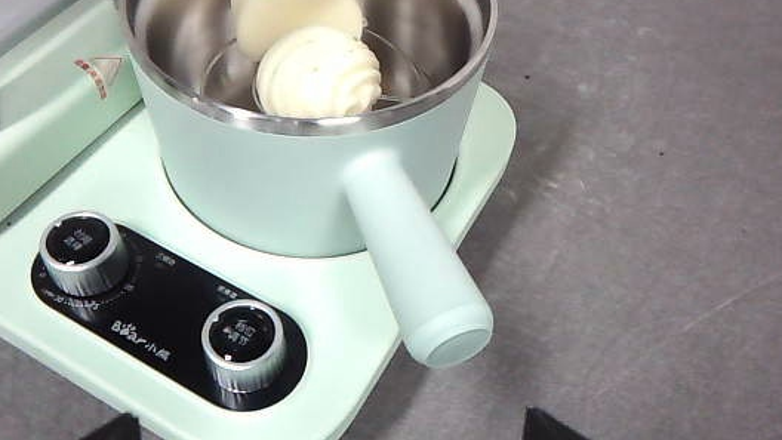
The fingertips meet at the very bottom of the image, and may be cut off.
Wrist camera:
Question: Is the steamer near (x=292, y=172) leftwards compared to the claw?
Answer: Yes

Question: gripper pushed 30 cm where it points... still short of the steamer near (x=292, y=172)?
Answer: No

